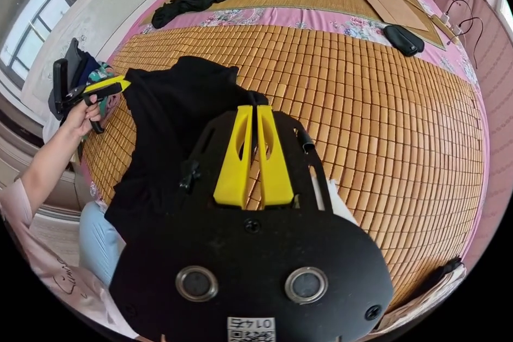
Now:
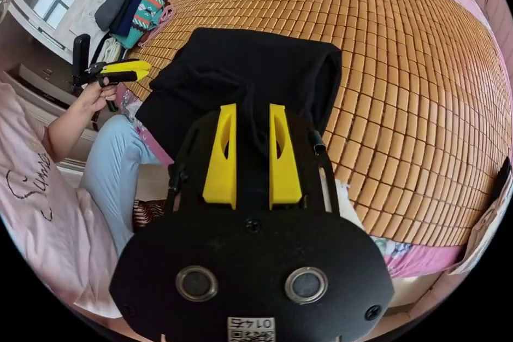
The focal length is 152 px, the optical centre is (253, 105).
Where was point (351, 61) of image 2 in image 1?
hidden
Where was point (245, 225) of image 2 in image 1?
on the gripper
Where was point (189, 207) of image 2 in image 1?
on the gripper
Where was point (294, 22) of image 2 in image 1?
hidden
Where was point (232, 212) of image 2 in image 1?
on the gripper
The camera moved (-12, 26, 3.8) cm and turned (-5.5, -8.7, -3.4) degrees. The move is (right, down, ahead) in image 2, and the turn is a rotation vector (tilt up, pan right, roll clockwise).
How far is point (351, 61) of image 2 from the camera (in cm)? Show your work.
In image 1: hidden, so can't triangulate
Estimated depth ≈ 21.0 cm
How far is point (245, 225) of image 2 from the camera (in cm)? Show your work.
In image 1: it moves with the camera, so can't triangulate
Estimated depth ≈ 4.3 cm
